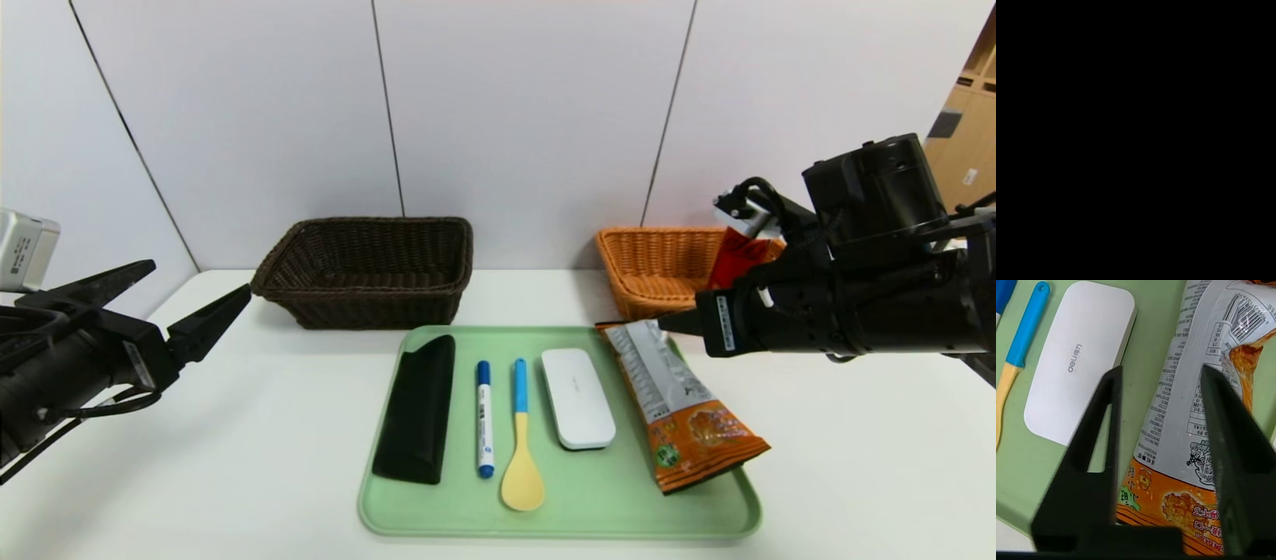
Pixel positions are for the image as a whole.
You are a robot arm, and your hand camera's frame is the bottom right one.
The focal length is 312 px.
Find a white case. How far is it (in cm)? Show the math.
Location: (1077, 363)
Edge pixels: (1051, 440), (1106, 286)
Size in pixels = √((1106 − 1051)² + (440 − 286)²) = 164 px
True size ≈ 12.9 cm
Distance = focal length × true size / size in pixels = 312 × 12.9 / 164 = 24.5 cm
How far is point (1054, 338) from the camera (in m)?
0.245
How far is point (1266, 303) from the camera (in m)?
0.191
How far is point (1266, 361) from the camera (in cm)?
24.2
